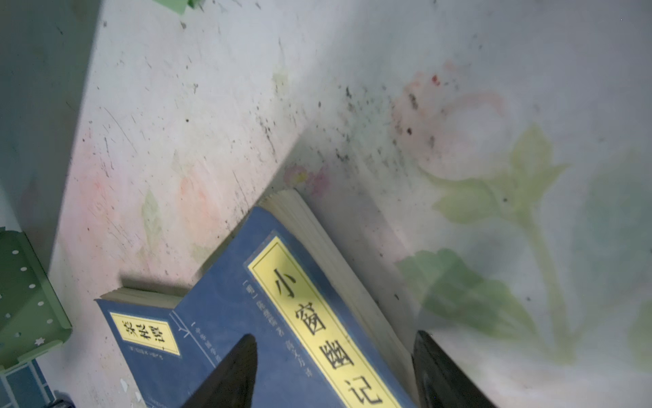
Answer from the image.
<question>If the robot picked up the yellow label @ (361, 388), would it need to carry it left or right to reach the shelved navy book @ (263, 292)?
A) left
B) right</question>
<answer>A)</answer>
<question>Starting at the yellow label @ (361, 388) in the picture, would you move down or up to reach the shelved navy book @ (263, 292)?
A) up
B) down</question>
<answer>A)</answer>
